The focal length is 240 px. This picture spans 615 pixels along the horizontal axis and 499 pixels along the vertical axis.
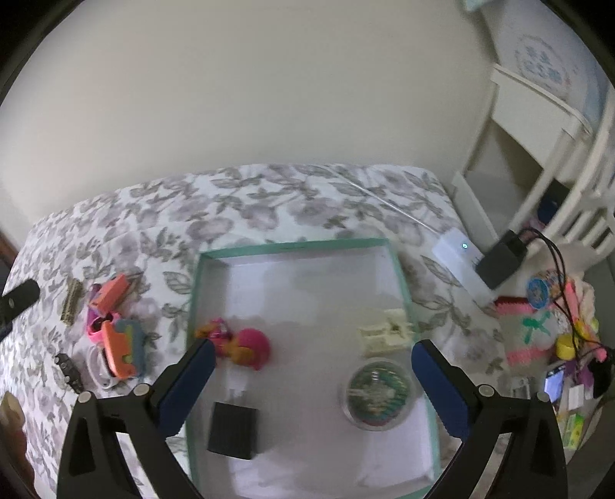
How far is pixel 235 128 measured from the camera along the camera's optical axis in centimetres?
34.8

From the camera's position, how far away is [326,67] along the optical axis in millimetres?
269

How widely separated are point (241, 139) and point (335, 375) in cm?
40.0

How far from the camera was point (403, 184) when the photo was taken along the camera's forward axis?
1.230 feet

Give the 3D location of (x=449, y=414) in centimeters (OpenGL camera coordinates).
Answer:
(5.2, -5.4, -6.5)

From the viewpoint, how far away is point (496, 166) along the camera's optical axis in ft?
1.296

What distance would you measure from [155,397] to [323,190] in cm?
34.9

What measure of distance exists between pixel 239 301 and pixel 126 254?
0.224 m

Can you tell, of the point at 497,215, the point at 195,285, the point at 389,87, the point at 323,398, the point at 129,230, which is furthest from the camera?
the point at 497,215

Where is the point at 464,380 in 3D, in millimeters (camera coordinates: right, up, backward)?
(58, -41, -68)

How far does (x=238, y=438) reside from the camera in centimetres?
15.6

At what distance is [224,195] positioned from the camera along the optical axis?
351mm

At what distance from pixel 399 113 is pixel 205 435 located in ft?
1.756

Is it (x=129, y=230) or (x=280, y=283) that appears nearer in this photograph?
(x=280, y=283)

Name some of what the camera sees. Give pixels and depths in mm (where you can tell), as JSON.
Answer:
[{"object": "black cube charger", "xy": [233, 430], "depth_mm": 160}, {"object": "round clear container", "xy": [378, 394]}, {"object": "cream clip", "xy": [384, 334], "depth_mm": 198}, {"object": "green-rimmed tray", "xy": [296, 246], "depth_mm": 269}, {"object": "white power strip", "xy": [461, 261], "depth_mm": 261}, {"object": "black adapter", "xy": [501, 259], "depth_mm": 204}]

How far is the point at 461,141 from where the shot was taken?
35.8cm

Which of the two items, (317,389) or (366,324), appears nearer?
(317,389)

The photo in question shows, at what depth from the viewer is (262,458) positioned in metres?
0.167
